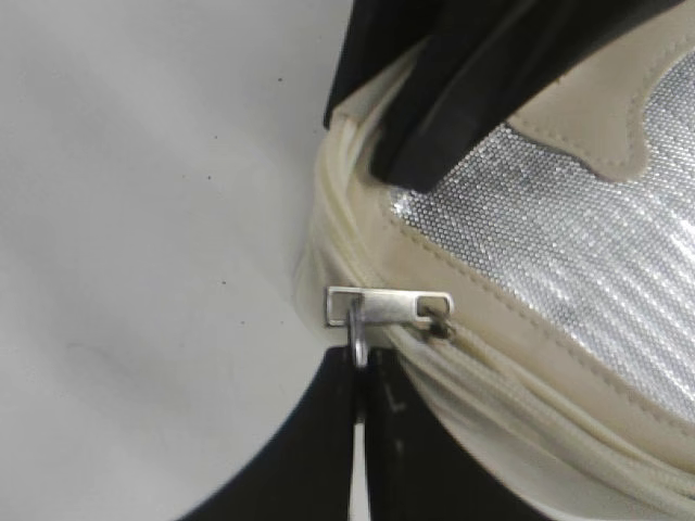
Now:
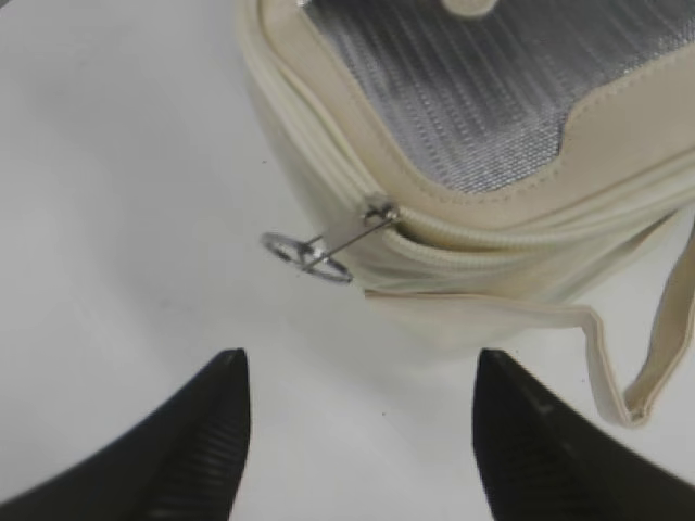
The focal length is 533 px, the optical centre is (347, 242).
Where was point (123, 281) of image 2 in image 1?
[15, 321]
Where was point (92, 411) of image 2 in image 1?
out of view
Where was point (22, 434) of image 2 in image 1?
out of view
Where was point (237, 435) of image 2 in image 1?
on the gripper
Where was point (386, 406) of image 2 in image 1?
hidden
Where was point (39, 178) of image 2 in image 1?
out of view
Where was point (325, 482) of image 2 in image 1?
out of view
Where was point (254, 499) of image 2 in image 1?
out of view
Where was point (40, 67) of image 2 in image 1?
out of view
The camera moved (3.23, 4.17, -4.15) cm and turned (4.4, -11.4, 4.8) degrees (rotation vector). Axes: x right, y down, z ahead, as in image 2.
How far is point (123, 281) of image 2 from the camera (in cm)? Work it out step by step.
Match in image 1: (15, 321)
Lens distortion: small
With the camera's turn undone = (15, 321) rotated by (-4.4, 11.4, -4.8) degrees = (152, 375)
Parallax in y = 375 - 281 = 94 px
Pixels from centre = 375 - 242 = 133 px
Depth = (focal length * move down - pixels from centre * move ahead) / parallax = (533 * 4.17 - 133 * (-4.15)) / 94 = (2222.61 - (-551.95)) / 94 = 2774.56 / 94 = 29.5 cm
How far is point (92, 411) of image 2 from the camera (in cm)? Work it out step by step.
Match in image 1: out of view, so can't triangulate
Estimated depth: about 27.5 cm
